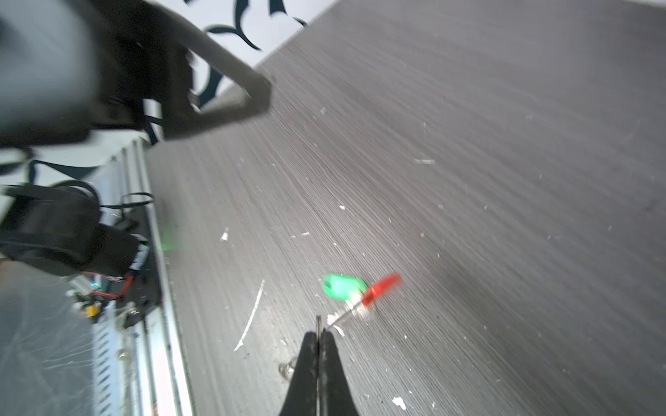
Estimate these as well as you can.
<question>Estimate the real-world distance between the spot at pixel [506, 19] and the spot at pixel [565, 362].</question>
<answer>The spot at pixel [506, 19] and the spot at pixel [565, 362] are 429 millimeters apart.</answer>
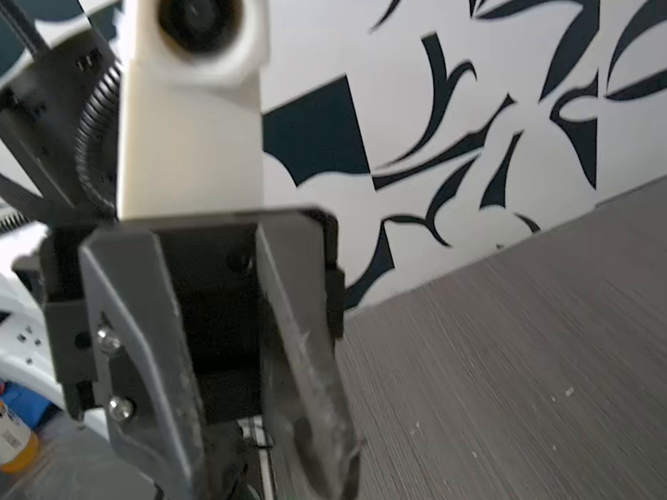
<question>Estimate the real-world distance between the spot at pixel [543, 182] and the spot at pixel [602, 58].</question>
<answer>The spot at pixel [543, 182] and the spot at pixel [602, 58] are 165 millimeters apart.</answer>
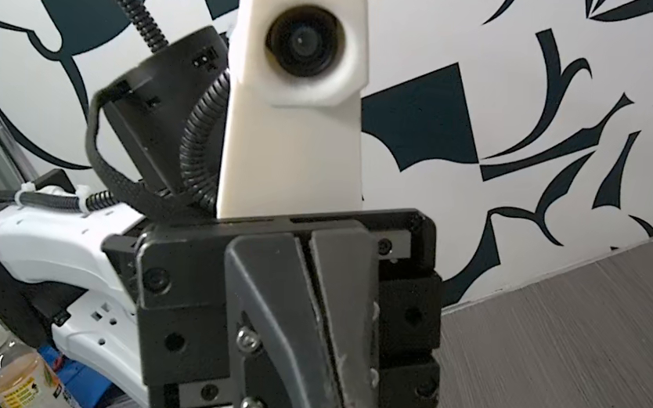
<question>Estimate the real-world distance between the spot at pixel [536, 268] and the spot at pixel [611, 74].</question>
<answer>The spot at pixel [536, 268] and the spot at pixel [611, 74] are 284 millimeters apart.</answer>
